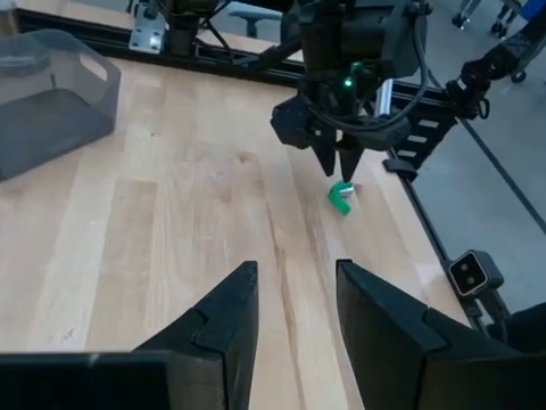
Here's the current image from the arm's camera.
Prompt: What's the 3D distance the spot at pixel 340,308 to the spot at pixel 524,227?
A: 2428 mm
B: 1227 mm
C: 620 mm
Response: A

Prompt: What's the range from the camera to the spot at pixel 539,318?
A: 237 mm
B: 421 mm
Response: B

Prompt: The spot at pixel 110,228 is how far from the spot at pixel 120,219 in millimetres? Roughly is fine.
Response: 15 mm

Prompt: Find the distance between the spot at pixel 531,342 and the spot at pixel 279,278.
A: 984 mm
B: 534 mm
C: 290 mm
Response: C

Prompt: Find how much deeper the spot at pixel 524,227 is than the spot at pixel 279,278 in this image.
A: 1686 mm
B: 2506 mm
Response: A

